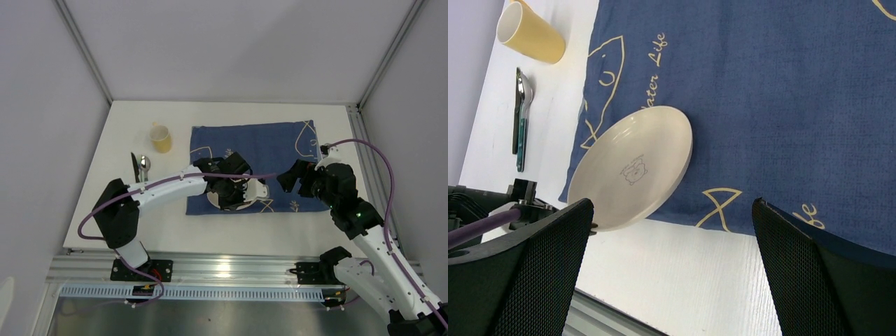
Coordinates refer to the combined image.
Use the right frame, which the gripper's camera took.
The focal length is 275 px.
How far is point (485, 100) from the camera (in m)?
0.70
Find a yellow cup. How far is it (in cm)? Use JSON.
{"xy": [528, 31], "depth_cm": 48.5}
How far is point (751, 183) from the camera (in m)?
0.33
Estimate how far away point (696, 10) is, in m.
0.41
